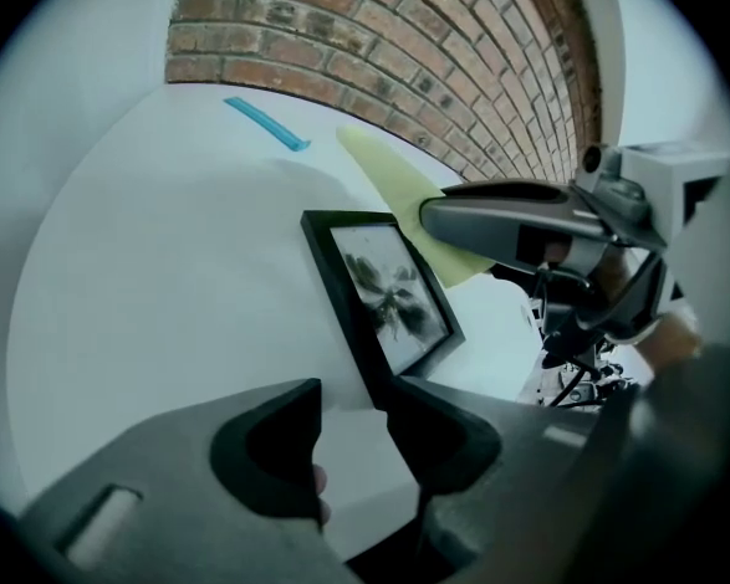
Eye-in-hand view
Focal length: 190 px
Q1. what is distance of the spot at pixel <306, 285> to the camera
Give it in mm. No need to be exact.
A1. Approx. 124 millimeters.

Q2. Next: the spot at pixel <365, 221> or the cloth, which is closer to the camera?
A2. The cloth.

